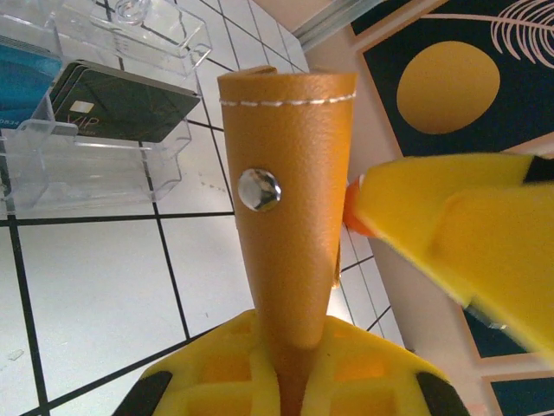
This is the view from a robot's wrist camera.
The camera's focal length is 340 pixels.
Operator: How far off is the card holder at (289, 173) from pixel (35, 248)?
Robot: ~20.4 centimetres
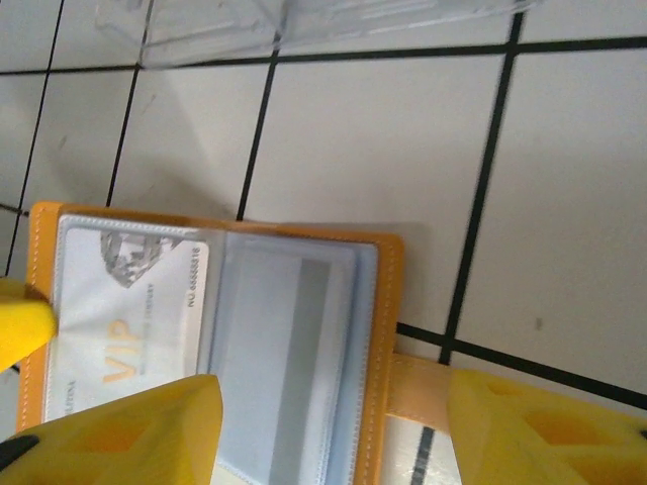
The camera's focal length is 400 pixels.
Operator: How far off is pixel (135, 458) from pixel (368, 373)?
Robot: ~9.1 centimetres
